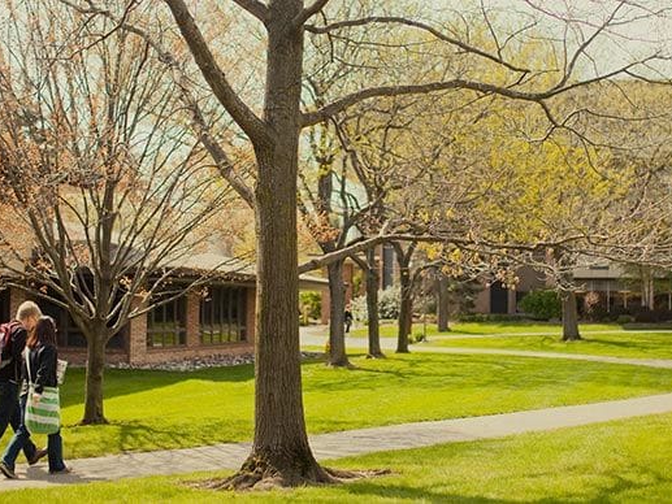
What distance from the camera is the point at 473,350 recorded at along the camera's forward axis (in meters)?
37.3

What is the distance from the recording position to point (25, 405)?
10662 mm

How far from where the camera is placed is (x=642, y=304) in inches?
2302

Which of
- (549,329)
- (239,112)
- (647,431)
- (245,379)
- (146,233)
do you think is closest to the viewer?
(239,112)

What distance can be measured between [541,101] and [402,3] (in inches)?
652

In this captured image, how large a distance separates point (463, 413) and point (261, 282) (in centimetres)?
797

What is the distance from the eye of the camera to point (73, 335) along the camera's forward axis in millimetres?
30268

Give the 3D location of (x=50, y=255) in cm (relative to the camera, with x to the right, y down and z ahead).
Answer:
(-450, 5, 1474)

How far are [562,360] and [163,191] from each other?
18.1 metres

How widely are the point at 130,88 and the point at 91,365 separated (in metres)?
4.67

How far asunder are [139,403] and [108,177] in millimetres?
6859

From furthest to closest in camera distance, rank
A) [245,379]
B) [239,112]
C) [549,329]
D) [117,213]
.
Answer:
1. [549,329]
2. [245,379]
3. [117,213]
4. [239,112]

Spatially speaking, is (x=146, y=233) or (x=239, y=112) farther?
(x=146, y=233)

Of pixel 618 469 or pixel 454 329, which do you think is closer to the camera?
pixel 618 469

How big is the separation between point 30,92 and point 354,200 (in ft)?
55.6

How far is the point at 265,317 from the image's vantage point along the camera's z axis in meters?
9.54

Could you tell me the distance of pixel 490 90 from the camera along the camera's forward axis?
10.2 m

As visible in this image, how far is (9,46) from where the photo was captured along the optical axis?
15353 mm

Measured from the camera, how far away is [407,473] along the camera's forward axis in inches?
391

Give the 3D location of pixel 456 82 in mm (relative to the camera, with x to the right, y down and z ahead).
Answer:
(1305, -1831, 10052)

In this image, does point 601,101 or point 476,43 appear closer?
point 476,43

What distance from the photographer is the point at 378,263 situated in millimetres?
65650

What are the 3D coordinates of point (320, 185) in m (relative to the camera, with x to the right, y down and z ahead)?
(-0.48, -2.08, 29.04)
